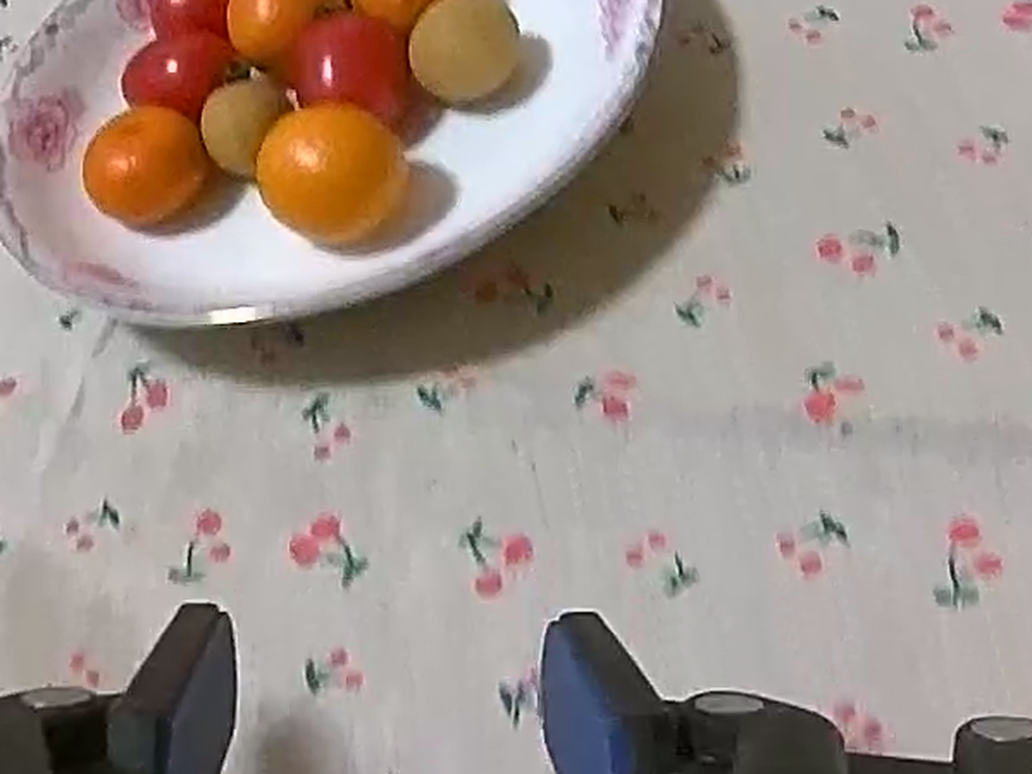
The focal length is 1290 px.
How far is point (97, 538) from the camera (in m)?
0.29
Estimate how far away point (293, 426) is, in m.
0.30
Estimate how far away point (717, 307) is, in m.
0.28
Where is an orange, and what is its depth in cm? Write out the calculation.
Location: (329, 166)
Endpoints: (278, 119), (381, 223)
Size in the image = sqrt((381 - 278)**2 + (223 - 119)**2) = 146 px
Physical size ~ 3.5 cm
Depth = focal length * physical size / size in the image = 1290 * 3.5 / 146 = 30.9 cm
